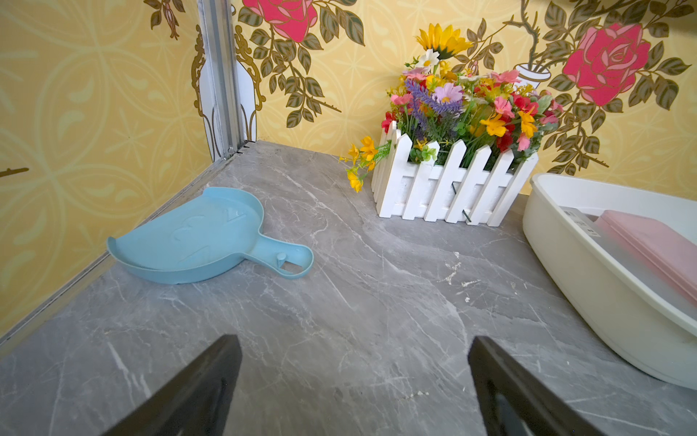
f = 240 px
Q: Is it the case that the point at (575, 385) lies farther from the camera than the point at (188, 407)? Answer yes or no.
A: Yes
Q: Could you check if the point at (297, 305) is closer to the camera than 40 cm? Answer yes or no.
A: Yes
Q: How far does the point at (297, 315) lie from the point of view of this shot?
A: The z-distance from the camera to the point at (297, 315) is 22.7 cm.
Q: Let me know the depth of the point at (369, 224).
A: The point at (369, 224) sits 34.8 cm from the camera.
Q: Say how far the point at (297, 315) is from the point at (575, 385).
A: From the point at (297, 315) to the point at (575, 385) it is 25.5 cm.
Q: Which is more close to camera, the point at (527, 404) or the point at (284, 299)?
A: Looking at the point at (527, 404) and the point at (284, 299), the camera sits closer to the point at (527, 404).
